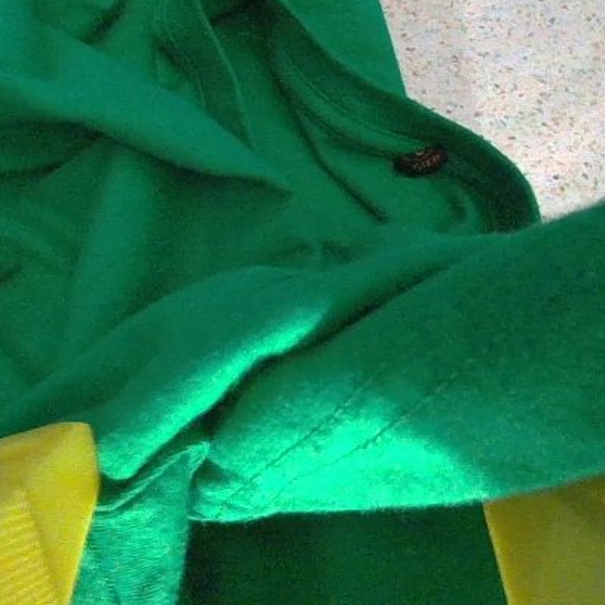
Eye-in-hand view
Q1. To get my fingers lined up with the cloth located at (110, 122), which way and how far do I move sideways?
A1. left by 50 mm

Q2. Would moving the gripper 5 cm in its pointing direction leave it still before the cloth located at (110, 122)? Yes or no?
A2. yes

